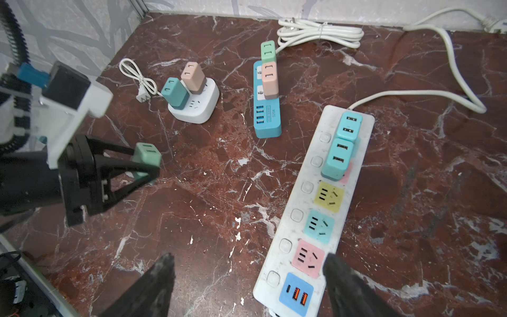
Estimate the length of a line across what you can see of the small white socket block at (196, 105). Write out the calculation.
Actual span ≈ 10.8 cm
Edge pixels: (177, 119), (218, 90)
Apparent span = √((218 − 177)² + (119 − 90)²) = 50 px
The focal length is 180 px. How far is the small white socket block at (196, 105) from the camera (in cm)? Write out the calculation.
Distance from the camera = focal length × actual span ÷ apparent span = 180 × 10.8 ÷ 50 = 38.9 cm
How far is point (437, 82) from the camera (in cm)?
31.5
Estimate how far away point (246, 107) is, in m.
0.386
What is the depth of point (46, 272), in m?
0.349
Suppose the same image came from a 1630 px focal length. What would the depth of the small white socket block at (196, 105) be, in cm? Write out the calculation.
Distance from the camera = focal length × actual span ÷ apparent span = 1630 × 10.8 ÷ 50 = 352.1 cm
